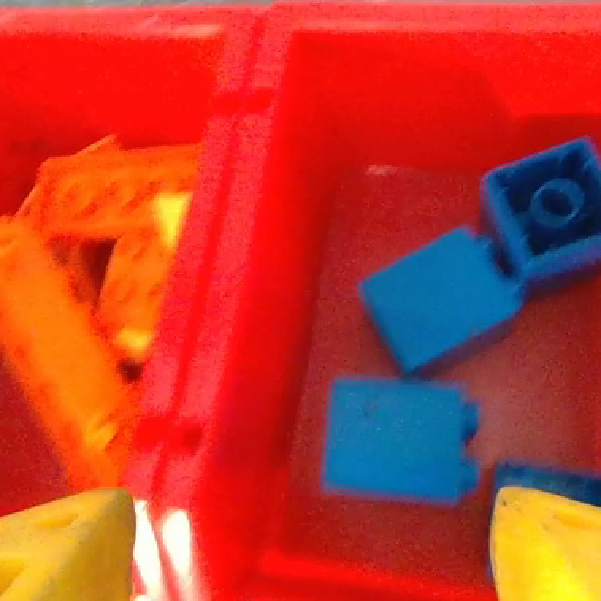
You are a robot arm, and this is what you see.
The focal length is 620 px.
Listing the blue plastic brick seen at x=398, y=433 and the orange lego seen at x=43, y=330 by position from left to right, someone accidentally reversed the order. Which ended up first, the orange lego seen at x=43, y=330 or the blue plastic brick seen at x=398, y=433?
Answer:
the blue plastic brick
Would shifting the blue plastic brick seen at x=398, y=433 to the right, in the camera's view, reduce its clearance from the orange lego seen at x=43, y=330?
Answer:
no
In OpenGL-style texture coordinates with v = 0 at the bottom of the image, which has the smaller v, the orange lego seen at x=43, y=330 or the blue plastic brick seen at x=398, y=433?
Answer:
the blue plastic brick
